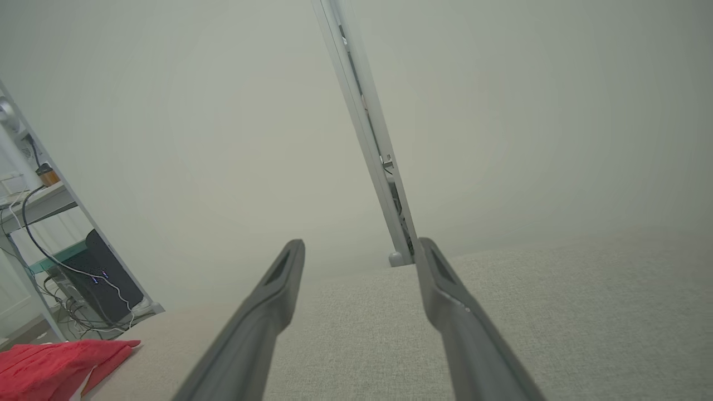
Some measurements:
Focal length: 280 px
[request] From where this photo was taken, how far away is point (540, 291)? I need it in centimeters. Number only.
[reply] 30.9
[request] Of the two, point (78, 258) and point (631, 297), which one is farther back?
[reply] point (78, 258)
[request] Depth difference? point (44, 238) vs. point (443, 207). I need it in centimeters. Number only.
[reply] 135.4
[request] Is point (258, 212) at less than 61 cm from the camera? (Y/N)
[reply] N.
[request] Depth of point (596, 134) from the viewer? I need it in centimeters. Number only.
[reply] 55.3
